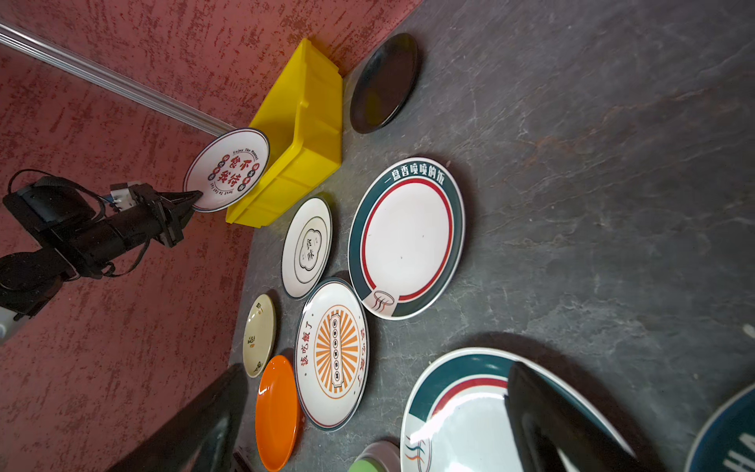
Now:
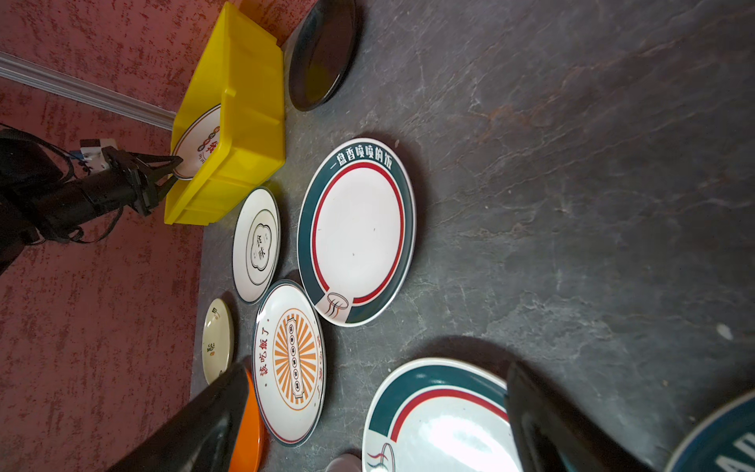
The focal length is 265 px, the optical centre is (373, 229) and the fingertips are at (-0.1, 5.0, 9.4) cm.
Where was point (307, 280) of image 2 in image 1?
[355, 278]
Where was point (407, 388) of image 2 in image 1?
[448, 377]
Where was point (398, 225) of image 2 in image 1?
[446, 233]
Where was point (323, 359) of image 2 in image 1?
[367, 350]
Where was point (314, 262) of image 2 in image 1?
[363, 263]
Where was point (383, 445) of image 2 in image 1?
[421, 431]
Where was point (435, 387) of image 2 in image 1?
[477, 376]
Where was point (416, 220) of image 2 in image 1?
[465, 229]
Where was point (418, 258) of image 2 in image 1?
[463, 262]
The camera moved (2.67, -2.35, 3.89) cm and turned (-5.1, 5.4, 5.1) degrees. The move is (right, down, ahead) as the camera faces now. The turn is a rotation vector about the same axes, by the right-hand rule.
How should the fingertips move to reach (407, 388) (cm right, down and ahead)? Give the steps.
Same point in image 1: (448, 377)
Lens distortion: small
Without the rotation = (448, 377) rotated by (5.1, -5.4, -5.1) degrees = (430, 339)
Disparity in y = 339 - 388 = -49 px
Pixels from centre = 339 - 229 = 110 px
Depth = (focal length * move down - pixels from centre * move ahead) / disparity = (265 * (-2.35) - 110 * 3.89) / (-49) = (-622.75 - 427.9) / (-49) = -1050.65 / (-49) = 21.4 cm
Right of the camera ≈ 2.8 cm
Down from the camera ≈ 12.1 cm
Offset = (right, down, depth) - fingertips = (2.8, 12.1, 21.4) - (-0.1, 5.0, 9.4) = (2.9, 7.1, 12.0) cm
Between the fingers? no
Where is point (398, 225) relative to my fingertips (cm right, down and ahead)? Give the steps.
Same point in image 1: (446, 233)
Lens distortion: small
Without the rotation = (446, 233) rotated by (5.1, -5.4, -5.1) degrees = (419, 204)
Disparity in x = 419 - 398 = 21 px
Pixels from centre = 419 - 373 = 46 px
Depth = (focal length * move right - pixels from centre * move ahead) / disparity = (265 * 2.67 - 46 * 3.89) / 21 = (707.55 - 178.94) / 21 = 528.61 / 21 = 25.2 cm
Right of the camera = (x - centre x) * depth / focal length = (398 - 373) * 25.2 / 265 = 2.4 cm
Down from the camera = (y - centre y) * depth / focal length = (225 - 229) * 25.2 / 265 = -0.4 cm
Offset = (right, down, depth) - fingertips = (2.4, -0.4, 25.2) - (-0.1, 5.0, 9.4) = (2.5, -5.4, 15.8) cm
Between the fingers? no
